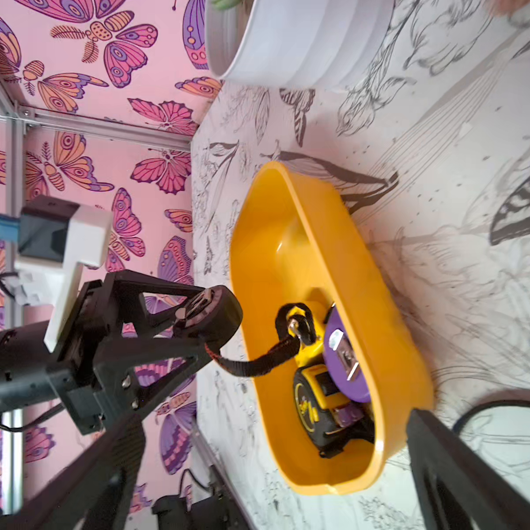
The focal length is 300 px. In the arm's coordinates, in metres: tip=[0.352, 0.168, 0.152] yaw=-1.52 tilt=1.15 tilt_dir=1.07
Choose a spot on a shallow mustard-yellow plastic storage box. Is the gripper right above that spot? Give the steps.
Shallow mustard-yellow plastic storage box: at (298, 252)
Going straight down, the gripper lands at: (510, 366)
Error right in the image ≈ -0.205 m
Error up in the image ≈ 0.067 m
Image right, in the arm's axes = (cos(yaw), sin(yaw)) = (cos(-1.52), sin(-1.52)) = (0.051, -0.999)
Image up, in the arm's axes = (-sin(yaw), cos(yaw)) = (0.999, 0.051)
Move = error right × image right + error up × image up = -0.205 × (0.051, -0.999) + 0.067 × (0.999, 0.051) = (0.056, 0.208) m
Goal = tip + move = (0.352, 0.168) + (0.056, 0.208) = (0.408, 0.376) m
Distance to move = √(0.056² + 0.208²) = 0.215 m
Lined up (within 0.02 m)? 0.215 ≥ 0.02, so no
